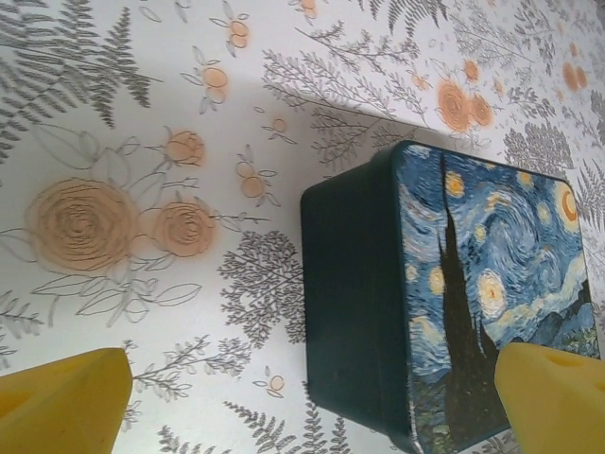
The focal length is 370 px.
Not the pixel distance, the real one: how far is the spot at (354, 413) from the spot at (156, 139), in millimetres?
154 mm.

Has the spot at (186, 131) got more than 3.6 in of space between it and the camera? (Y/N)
Y.

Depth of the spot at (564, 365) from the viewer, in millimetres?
76 mm.

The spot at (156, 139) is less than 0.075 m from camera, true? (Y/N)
N.

